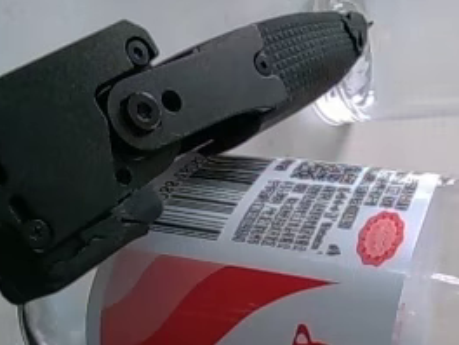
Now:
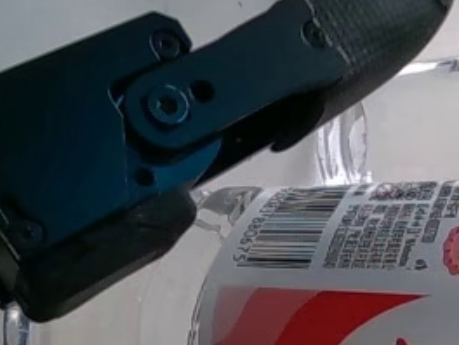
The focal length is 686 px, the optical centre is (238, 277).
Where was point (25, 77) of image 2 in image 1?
on the gripper
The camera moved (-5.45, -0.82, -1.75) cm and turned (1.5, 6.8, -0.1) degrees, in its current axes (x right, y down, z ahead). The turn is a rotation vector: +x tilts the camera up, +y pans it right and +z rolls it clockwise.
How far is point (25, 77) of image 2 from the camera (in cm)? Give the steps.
In image 1: it moves with the camera, so can't triangulate
Depth ≈ 7.9 cm
